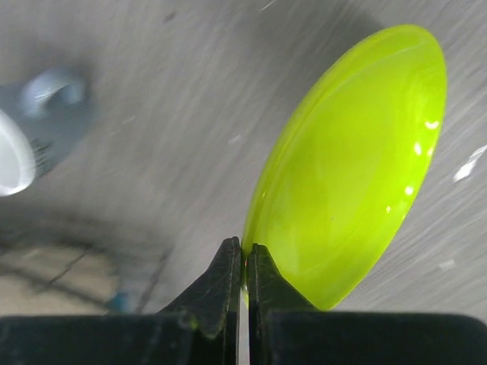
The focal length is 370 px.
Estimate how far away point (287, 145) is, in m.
0.126
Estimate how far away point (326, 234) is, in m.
0.177
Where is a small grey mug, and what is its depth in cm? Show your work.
Location: (8, 129)
Opposite edges: (2, 85), (30, 184)
Span in the image = sqrt((30 - 2)^2 + (184 - 85)^2) = 103 px
True span ≈ 6.5 cm
Depth = focal length * true span / span in the image = 370 * 6.5 / 103 = 23.3 cm
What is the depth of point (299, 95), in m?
0.258
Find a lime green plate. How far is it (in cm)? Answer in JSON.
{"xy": [341, 179], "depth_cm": 16.4}
